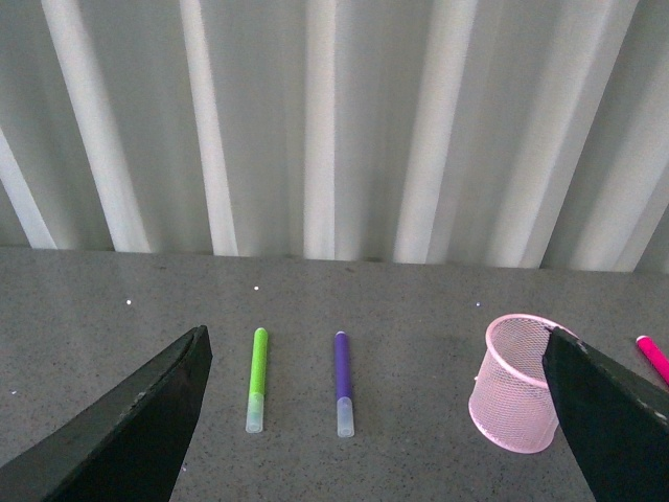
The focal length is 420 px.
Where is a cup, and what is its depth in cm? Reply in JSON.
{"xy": [517, 384], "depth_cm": 34.4}
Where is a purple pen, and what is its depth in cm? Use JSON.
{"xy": [342, 382], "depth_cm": 43.8}
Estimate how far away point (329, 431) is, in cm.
39.9
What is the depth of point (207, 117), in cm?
53.2
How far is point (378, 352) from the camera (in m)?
0.492
